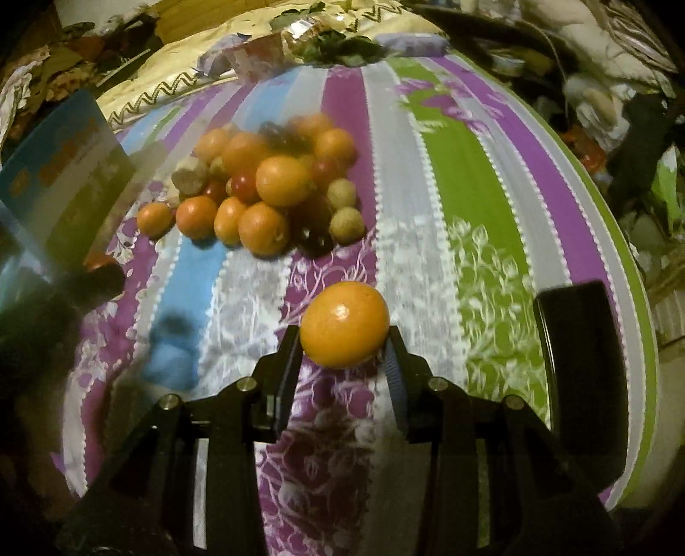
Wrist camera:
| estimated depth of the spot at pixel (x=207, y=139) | 229 mm |
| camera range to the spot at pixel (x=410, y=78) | 299 mm |
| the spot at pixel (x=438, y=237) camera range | 174 mm |
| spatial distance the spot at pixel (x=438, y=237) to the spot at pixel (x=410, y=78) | 290 mm |
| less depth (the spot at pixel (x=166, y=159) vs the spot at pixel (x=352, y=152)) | The spot at pixel (x=352, y=152) |
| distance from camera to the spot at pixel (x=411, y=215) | 188 mm |
